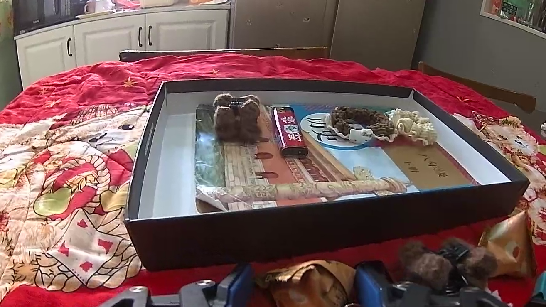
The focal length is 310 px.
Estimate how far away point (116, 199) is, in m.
0.203
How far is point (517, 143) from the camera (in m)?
0.413
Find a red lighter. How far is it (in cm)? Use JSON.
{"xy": [290, 131], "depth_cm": 28.0}
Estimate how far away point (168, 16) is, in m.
1.325
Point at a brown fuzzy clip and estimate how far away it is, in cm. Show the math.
Pixel: (236, 118)
Edges: (213, 119), (257, 119)
Size in pixels = 257 - 213 = 44 px
Real size: about 3.9 cm
Distance = focal length * real size / size in pixels = 310 * 3.9 / 44 = 27.5 cm
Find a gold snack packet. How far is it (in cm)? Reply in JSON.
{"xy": [309, 299], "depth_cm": 14.0}
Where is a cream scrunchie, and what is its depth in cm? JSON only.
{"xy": [413, 124], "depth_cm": 31.3}
